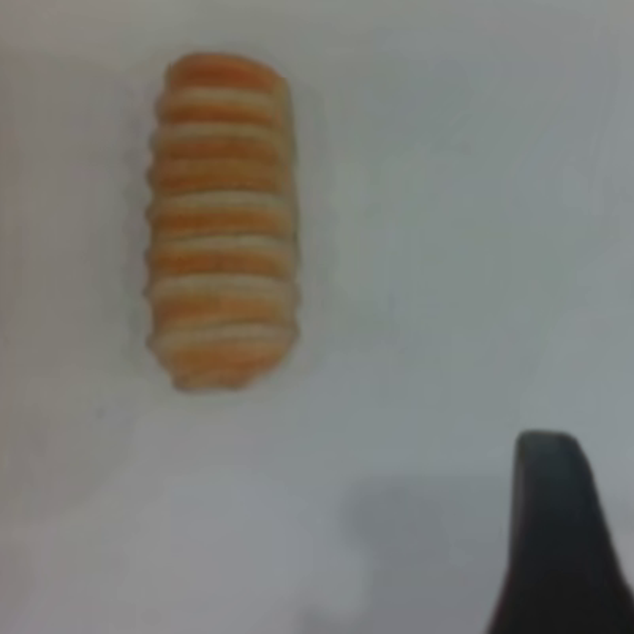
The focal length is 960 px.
Q1. What is the real-world size of the bread seen at column 223, row 220 at its longest, in inches?
A1. About 5.7 inches

Q2. How far should the jaws open to grab the bread seen at column 223, row 220, in inches?
A2. About 2.5 inches

Q3. At what distance from the camera does the bread seen at column 223, row 220 appear, in inches?
A3. About 15.4 inches

